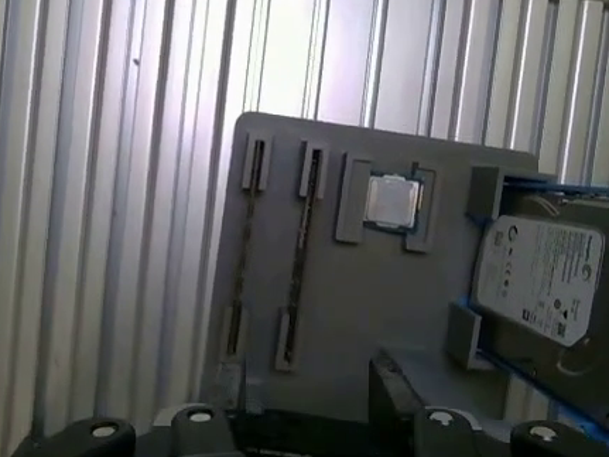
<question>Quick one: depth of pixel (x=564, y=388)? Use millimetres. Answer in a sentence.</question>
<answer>Pixel (x=564, y=388) appears at a camera distance of 280 mm.</answer>
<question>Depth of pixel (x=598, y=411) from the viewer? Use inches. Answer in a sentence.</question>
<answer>From the lens, pixel (x=598, y=411) is about 10.2 in away.</answer>
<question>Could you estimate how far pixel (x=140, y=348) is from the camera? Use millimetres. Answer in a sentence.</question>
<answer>The estimated depth of pixel (x=140, y=348) from the camera is 369 mm.</answer>
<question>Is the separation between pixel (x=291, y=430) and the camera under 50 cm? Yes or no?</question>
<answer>yes</answer>
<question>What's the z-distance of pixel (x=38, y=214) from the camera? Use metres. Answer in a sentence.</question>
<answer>Along the camera's viewing axis, pixel (x=38, y=214) is 0.351 m out.</answer>
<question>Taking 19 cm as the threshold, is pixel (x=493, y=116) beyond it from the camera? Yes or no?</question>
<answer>yes</answer>
